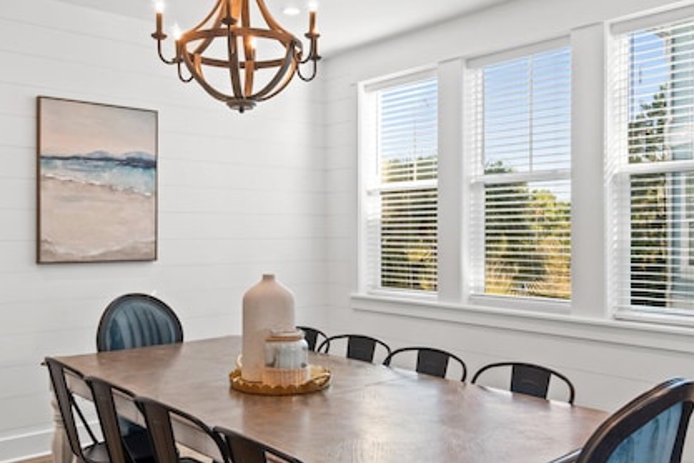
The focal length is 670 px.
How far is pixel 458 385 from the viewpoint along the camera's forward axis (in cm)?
267

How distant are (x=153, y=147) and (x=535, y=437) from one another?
3350 mm

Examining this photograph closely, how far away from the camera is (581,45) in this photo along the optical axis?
12.8 ft

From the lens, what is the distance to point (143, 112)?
4.48 meters

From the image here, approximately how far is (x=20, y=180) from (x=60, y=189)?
0.75 feet

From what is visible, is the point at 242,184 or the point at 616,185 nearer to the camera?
the point at 616,185

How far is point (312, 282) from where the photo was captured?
5506 mm

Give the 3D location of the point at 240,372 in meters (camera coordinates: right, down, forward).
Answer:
(-0.43, 0.57, 2.69)

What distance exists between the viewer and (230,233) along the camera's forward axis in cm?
498

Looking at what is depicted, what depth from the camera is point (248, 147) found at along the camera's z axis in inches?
201

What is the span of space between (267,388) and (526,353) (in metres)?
2.15

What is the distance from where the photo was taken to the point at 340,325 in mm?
5493

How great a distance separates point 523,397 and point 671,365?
145cm

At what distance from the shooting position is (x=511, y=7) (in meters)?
4.23

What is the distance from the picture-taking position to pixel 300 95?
5.44 metres

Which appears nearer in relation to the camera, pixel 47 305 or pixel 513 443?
pixel 513 443

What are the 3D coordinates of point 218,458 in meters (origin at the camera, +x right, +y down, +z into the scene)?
(-0.42, 0.74, 2.18)

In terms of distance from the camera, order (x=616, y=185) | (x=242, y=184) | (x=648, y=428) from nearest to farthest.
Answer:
1. (x=648, y=428)
2. (x=616, y=185)
3. (x=242, y=184)

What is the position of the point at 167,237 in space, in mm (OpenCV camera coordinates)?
(-1250, 41, 4620)

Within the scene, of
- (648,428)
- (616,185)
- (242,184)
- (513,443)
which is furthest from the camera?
(242,184)

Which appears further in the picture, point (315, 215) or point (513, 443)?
point (315, 215)

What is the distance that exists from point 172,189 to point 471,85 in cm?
217

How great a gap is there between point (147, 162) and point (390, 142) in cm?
185
